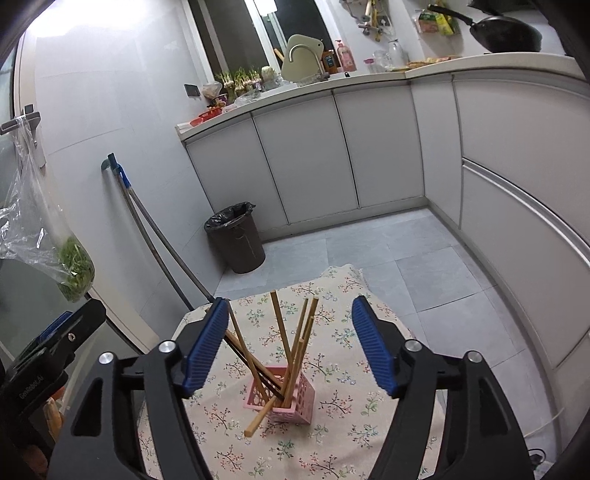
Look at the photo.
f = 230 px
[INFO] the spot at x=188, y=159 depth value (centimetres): 107.0
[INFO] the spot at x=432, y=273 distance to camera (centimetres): 77.6
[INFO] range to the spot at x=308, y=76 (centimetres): 115.0
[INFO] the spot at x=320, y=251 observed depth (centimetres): 114.3
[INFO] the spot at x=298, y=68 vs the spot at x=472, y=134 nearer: spot at x=472, y=134
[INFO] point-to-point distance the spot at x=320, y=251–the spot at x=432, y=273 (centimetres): 55.9
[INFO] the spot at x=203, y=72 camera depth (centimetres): 130.4
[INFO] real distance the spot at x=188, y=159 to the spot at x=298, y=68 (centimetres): 85.7
